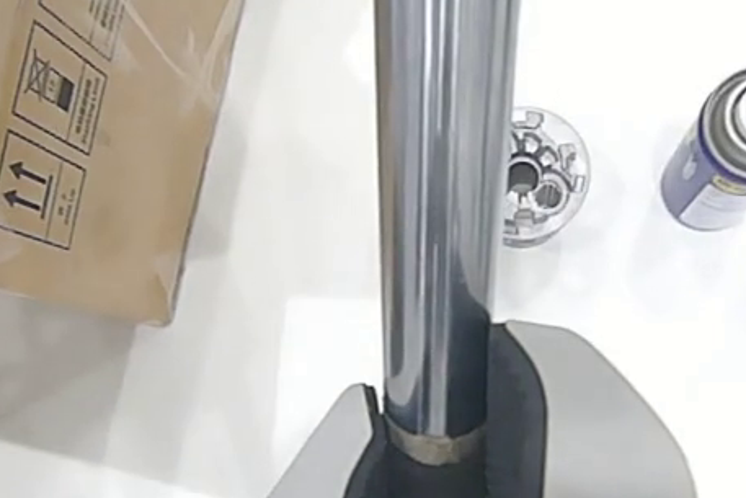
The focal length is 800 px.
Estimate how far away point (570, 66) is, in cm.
40.0
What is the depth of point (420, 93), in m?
0.09
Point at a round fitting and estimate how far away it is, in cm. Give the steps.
Pixel: (550, 167)
Edges: (542, 241), (553, 112)
Size in pixels = √((553 - 542)² + (241 - 112)²) = 129 px
Physical size ≈ 5.7 cm
Depth = focal length × physical size / size in pixels = 800 × 5.7 / 129 = 35.3 cm
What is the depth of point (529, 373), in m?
0.11
